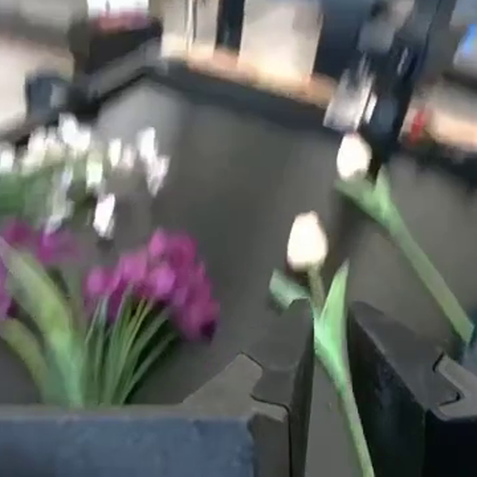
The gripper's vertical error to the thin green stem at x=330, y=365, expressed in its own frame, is 13.7 centimetres down.
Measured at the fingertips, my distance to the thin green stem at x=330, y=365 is 21.8 centimetres.
